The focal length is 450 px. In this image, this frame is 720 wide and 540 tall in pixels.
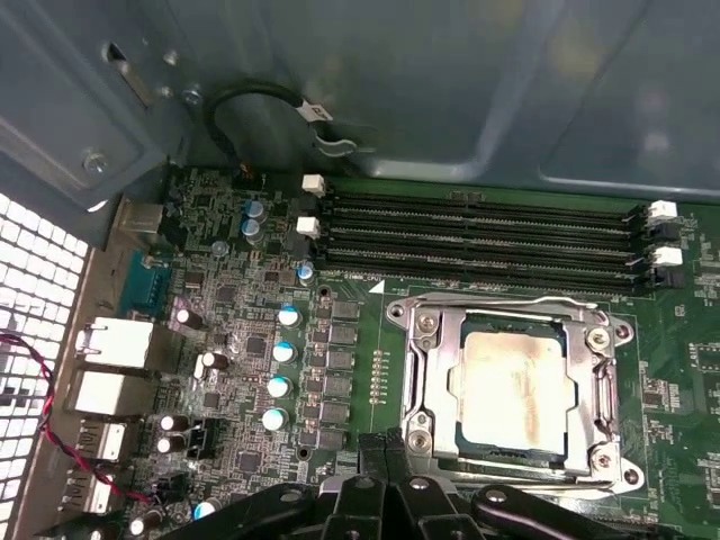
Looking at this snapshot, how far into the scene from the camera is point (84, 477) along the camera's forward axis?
6.35 inches

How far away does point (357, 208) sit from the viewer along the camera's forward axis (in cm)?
20.4

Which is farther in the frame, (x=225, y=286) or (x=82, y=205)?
(x=225, y=286)

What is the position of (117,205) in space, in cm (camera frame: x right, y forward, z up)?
(-9.6, 17.8, 2.8)

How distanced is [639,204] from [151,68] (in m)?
0.21

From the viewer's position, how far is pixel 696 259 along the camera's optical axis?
0.19 m

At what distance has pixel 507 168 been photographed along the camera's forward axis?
0.19m

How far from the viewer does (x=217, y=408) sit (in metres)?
0.18

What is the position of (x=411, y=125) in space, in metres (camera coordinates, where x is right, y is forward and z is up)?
(0.021, 0.176, 0.059)

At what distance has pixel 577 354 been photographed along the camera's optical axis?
177 mm

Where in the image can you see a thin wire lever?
(515, 303)

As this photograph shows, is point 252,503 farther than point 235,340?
No

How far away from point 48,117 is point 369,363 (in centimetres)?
13.6

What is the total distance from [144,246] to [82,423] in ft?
0.25

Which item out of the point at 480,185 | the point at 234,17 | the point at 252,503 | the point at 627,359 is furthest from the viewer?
the point at 480,185

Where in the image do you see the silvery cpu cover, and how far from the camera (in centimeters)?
[433, 377], 17.7 centimeters

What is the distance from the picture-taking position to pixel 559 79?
0.14 m

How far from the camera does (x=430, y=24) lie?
0.423 ft
